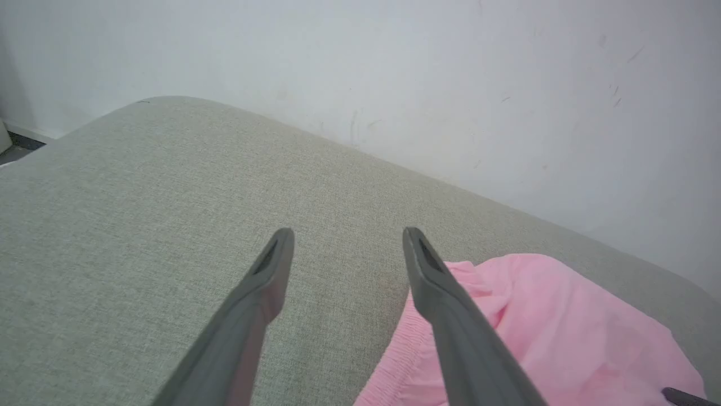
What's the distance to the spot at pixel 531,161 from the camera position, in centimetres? ~55.5 centimetres.
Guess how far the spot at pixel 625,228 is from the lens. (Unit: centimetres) ~62.7 centimetres.
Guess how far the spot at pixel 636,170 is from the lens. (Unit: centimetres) ~53.5 centimetres.
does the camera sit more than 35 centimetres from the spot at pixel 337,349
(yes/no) No.
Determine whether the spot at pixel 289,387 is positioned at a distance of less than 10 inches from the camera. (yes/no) Yes.
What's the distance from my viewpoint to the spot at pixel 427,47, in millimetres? ~454 millimetres.
